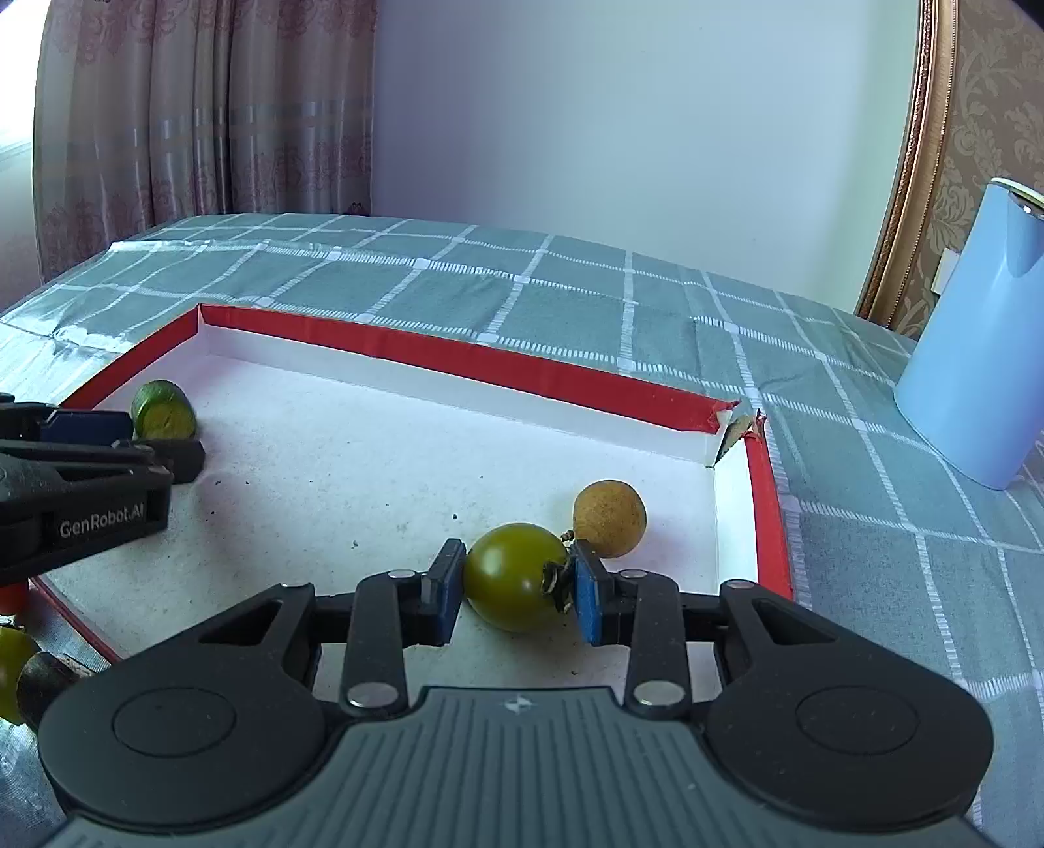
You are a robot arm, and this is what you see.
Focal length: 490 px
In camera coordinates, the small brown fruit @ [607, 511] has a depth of 17 centimeters.
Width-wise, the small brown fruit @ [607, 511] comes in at 3 centimeters.
